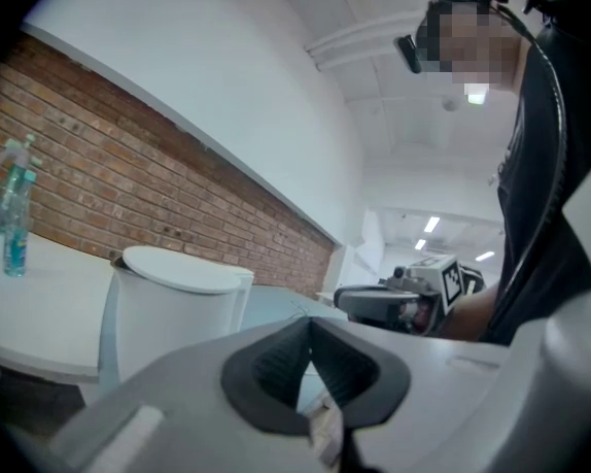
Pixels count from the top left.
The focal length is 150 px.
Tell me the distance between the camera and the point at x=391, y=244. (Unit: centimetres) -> Approx. 538.2cm.
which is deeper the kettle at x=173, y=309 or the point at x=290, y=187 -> The point at x=290, y=187.
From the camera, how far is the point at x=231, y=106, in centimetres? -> Approx. 63.7cm.
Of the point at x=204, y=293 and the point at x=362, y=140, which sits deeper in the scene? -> The point at x=362, y=140.
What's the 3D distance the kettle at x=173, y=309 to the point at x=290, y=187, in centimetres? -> Approx. 108.4cm.
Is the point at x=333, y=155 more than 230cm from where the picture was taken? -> No.
